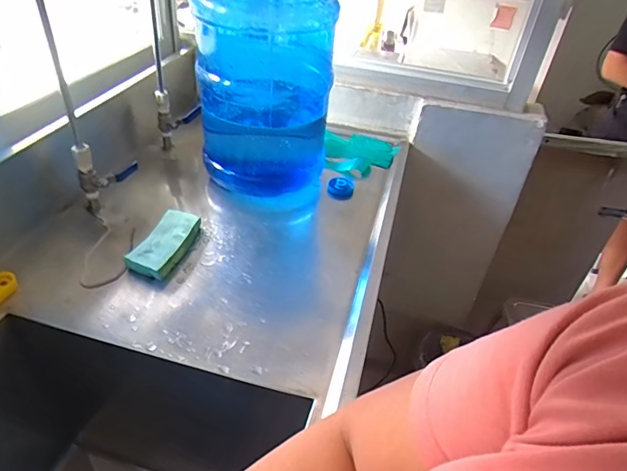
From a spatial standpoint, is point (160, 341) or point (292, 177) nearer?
point (160, 341)

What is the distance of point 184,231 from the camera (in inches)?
31.11

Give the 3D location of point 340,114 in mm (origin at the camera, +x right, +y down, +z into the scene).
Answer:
(70, -318, 1191)

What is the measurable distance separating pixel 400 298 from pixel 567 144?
65.1cm

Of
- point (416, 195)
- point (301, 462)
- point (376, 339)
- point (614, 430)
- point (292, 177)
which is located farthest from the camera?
point (376, 339)

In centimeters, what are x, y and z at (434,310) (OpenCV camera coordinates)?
(39.5, 24.5, 148.0)

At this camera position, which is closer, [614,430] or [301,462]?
[614,430]

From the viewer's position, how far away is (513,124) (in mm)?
1072

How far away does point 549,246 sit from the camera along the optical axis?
1482 mm

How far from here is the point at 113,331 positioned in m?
0.641

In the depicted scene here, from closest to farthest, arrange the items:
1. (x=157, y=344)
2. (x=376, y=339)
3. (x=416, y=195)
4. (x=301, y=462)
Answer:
(x=301, y=462), (x=157, y=344), (x=416, y=195), (x=376, y=339)

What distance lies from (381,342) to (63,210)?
1159 millimetres

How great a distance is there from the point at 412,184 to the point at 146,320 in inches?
30.52

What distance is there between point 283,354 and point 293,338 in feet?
0.116

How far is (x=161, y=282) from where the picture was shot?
726 mm

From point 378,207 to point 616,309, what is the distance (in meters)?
0.751

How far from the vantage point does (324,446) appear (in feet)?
1.125

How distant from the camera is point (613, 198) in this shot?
4.306 ft

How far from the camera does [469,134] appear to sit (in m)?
1.087

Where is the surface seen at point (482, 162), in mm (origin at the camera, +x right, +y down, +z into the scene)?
(421, -181, 1128)

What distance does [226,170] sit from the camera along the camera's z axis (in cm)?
90.0

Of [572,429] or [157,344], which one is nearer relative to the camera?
[572,429]

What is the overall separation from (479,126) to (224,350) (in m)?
0.801
